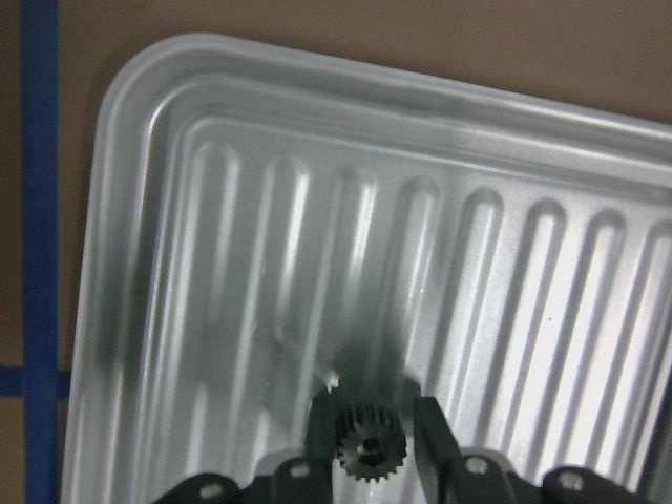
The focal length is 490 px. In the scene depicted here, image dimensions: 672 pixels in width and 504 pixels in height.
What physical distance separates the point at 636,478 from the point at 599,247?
84 millimetres

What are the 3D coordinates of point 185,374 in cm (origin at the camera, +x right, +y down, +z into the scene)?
(-4.7, 3.7, 14.9)

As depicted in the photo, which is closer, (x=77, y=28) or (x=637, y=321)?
(x=77, y=28)

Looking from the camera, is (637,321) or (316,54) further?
(637,321)

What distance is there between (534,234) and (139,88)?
0.402ft

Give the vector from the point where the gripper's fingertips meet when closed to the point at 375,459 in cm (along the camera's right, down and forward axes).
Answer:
(0.0, 0.6, -1.1)

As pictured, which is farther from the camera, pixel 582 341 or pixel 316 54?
pixel 582 341

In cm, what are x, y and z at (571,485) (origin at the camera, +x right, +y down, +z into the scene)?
(4.9, 4.9, 10.2)

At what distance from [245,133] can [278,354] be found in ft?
0.219

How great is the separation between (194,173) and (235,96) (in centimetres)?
2.5

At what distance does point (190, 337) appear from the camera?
14.7cm

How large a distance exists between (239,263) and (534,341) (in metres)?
0.096

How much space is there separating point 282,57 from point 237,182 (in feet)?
0.122

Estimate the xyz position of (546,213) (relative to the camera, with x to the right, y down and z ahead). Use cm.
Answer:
(6.4, -1.2, 15.0)

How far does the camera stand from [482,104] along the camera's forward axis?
0.142m

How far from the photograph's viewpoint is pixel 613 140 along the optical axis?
0.148 meters

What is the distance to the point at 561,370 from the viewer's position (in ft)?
0.521

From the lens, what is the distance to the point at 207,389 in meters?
0.150

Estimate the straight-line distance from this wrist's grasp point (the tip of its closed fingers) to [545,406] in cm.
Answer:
5.7

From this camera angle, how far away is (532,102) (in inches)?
5.66

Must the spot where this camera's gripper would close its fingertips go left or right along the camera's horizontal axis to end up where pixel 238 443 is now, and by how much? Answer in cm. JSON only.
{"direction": "left", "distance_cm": 4.3}

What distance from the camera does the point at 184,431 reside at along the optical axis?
15.2 centimetres

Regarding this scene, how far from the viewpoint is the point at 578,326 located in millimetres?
157

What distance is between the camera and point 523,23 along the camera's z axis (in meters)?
0.143
